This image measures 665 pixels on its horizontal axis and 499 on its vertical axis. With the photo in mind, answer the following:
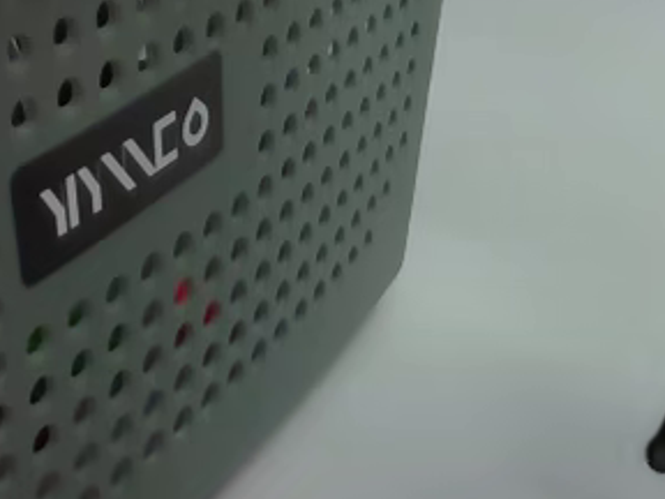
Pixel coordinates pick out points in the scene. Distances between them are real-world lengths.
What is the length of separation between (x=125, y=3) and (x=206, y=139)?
4.2 centimetres

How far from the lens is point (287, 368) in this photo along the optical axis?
332 mm

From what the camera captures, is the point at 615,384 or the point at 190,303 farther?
the point at 615,384

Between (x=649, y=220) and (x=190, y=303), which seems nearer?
(x=190, y=303)

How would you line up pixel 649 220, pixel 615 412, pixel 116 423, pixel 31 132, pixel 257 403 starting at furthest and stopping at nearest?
pixel 649 220 > pixel 615 412 > pixel 257 403 > pixel 116 423 > pixel 31 132

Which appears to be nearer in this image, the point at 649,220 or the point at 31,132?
the point at 31,132

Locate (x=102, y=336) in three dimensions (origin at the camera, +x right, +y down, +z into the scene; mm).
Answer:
(-40, 15, 253)

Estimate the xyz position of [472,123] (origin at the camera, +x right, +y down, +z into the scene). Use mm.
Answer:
(52, -47, 521)

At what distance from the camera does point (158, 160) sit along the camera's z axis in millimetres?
251

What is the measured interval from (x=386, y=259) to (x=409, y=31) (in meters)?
0.07

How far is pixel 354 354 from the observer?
1.259 feet

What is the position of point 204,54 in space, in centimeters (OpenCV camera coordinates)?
(-2.3, -3.5, 25.5)

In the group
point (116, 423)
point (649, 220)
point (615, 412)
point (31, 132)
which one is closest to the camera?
point (31, 132)

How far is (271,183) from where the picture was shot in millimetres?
295

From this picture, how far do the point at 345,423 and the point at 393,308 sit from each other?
5.7cm

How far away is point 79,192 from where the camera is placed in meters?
0.23

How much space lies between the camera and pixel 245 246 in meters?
0.29

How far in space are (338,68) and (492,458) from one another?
10.7 centimetres

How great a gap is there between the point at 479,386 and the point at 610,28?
0.957 ft

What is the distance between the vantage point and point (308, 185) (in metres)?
0.31

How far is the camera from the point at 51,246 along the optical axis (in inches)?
9.15

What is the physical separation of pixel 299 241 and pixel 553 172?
0.20m

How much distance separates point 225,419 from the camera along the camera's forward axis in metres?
0.31
